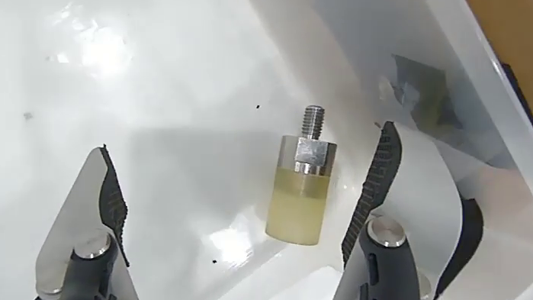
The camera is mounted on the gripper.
Estimate the stud's real width, not how big it looks in the image. Use cm. A rough figure will do.
2
Give the true size of the stud along its longest axis. Use cm. A rough figure will do.
6
Depth estimate for the stud, please. Use cm. A rough figure will do.
16
